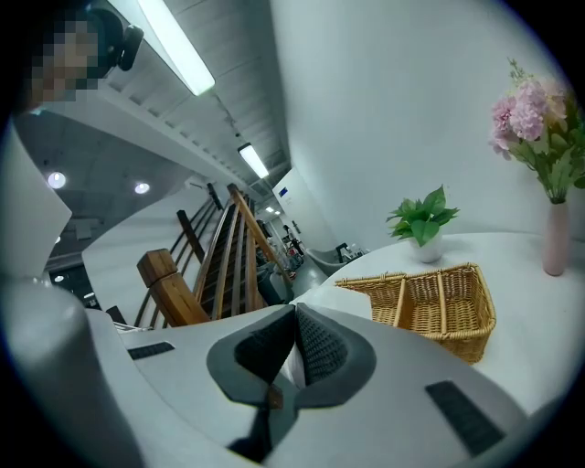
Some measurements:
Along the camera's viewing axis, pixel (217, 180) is 7.4 ft out.
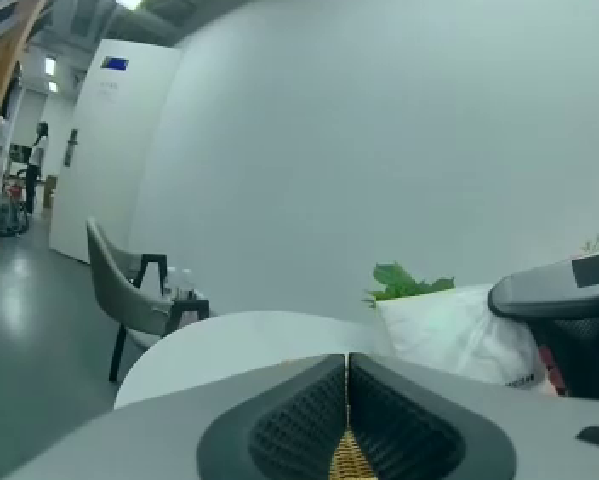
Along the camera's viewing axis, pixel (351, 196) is 2.6 ft out.
